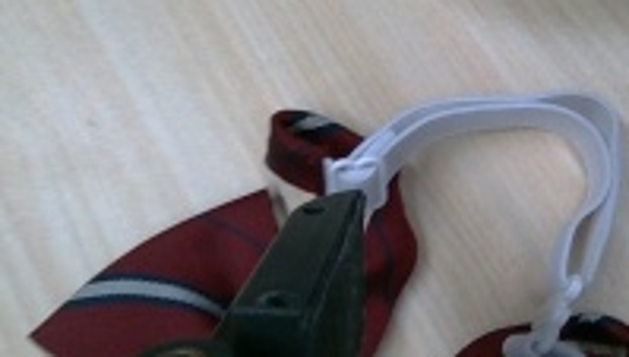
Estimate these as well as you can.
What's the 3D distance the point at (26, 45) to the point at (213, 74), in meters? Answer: about 0.050 meters
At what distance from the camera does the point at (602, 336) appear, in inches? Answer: about 5.4 inches
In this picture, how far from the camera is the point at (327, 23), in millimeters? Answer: about 175 millimeters
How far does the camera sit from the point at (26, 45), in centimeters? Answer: about 19.3 centimeters
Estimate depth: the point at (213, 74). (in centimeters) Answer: about 17.9 centimeters
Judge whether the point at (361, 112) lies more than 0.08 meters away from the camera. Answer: yes
